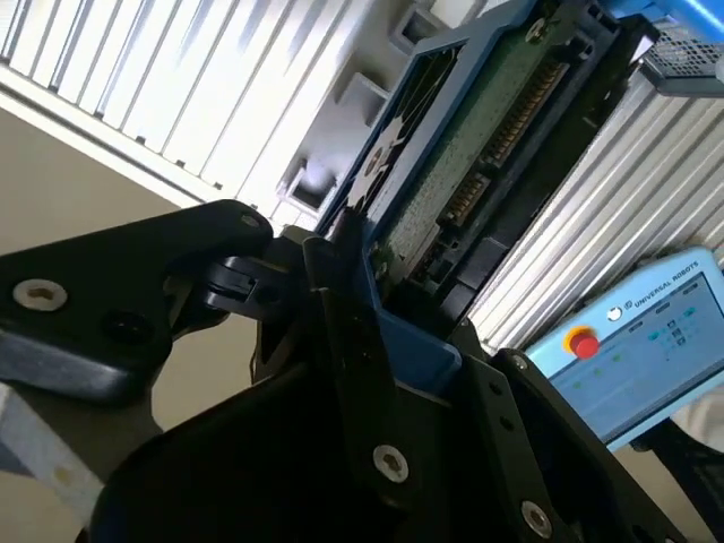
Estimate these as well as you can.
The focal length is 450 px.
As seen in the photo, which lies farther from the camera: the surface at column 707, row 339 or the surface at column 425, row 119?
surface at column 707, row 339
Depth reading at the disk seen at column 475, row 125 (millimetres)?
122
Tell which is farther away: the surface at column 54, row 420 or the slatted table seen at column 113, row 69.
slatted table seen at column 113, row 69
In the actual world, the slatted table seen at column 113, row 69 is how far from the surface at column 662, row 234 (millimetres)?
591
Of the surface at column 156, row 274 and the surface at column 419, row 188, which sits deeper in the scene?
surface at column 419, row 188
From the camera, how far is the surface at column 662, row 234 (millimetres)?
501
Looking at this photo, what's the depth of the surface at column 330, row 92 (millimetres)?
418
